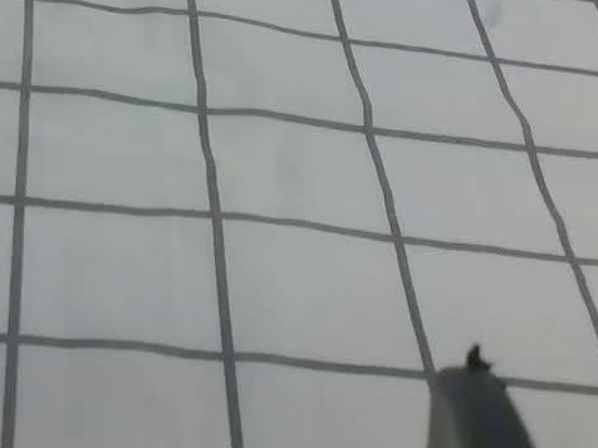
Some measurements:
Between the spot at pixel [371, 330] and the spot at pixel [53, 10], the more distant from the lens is the spot at pixel [53, 10].
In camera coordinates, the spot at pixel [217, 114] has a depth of 31 cm.
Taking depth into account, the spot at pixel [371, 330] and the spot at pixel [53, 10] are 13 cm apart.
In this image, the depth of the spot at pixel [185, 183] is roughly 29 cm.
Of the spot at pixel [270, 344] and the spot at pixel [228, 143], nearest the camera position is the spot at pixel [270, 344].
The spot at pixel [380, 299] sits 28 cm from the camera.
